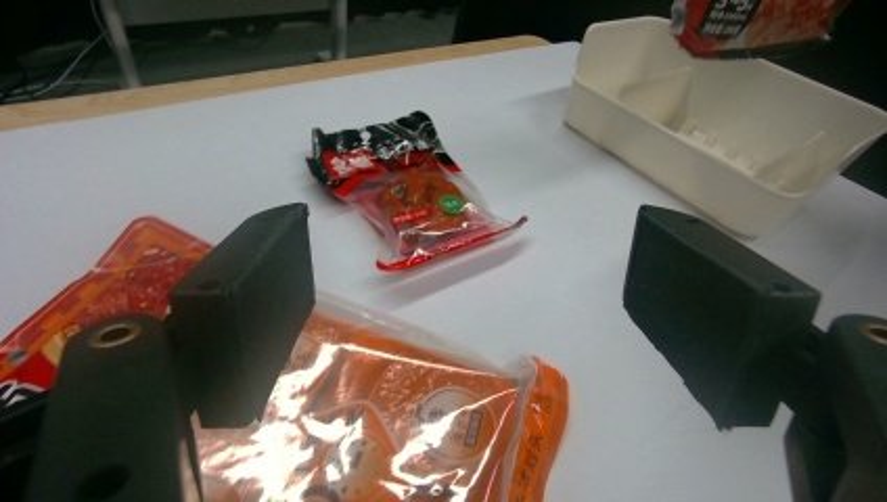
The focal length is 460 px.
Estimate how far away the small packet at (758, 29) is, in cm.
32.2
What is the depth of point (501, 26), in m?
1.469
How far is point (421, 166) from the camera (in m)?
0.350
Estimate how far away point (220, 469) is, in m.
0.172
